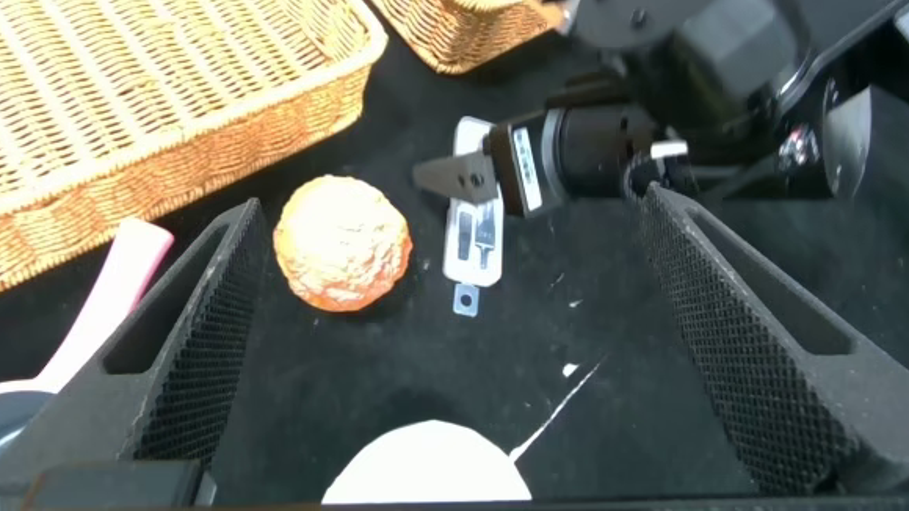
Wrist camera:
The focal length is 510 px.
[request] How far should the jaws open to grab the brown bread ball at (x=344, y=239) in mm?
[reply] About 73 mm.
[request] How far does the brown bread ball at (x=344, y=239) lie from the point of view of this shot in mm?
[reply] About 256 mm.
